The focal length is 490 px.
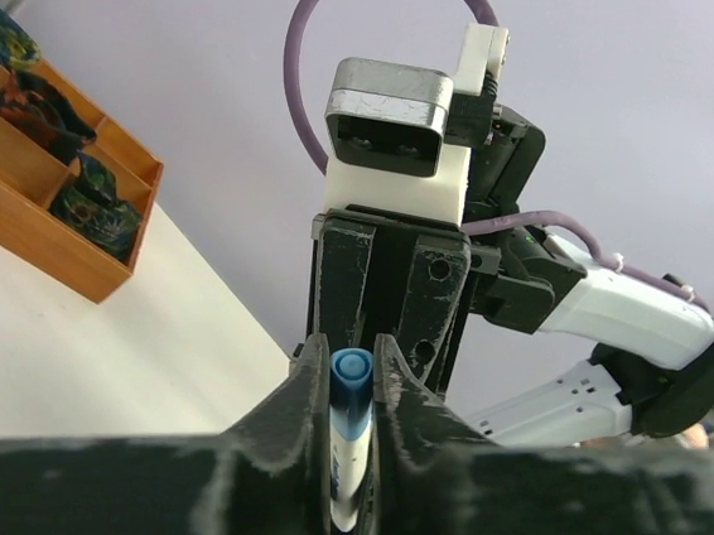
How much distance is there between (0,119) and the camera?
1.425 feet

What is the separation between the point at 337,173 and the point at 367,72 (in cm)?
4.8

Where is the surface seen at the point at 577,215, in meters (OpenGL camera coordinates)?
(0.319, 0.076, -0.711)

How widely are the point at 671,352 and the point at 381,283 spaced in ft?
1.049

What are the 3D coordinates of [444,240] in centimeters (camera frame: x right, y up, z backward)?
(3.4, 1.0, -19.2)

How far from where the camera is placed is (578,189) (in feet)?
2.302

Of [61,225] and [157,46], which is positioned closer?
[61,225]

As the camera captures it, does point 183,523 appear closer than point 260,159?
Yes

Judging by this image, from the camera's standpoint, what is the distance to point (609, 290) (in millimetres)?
342

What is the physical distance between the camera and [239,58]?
69.4 cm

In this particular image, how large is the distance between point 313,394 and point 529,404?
16.61 inches

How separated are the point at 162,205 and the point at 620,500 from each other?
0.793 meters

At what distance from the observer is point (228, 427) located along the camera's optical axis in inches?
20.09

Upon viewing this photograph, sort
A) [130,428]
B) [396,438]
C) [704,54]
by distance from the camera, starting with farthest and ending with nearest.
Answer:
[704,54] > [130,428] > [396,438]

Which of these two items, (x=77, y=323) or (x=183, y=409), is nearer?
(x=77, y=323)

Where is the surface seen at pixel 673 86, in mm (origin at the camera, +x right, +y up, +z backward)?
(425, 244, -658)

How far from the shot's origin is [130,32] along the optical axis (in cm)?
69.7

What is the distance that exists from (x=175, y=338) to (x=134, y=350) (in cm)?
6.8

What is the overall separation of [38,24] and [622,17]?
80.2 cm

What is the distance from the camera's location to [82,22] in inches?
27.49

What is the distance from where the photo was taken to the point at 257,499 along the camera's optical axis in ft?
0.147

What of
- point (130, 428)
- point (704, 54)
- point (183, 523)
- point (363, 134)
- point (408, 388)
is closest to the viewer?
point (183, 523)

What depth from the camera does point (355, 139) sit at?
18.4 cm
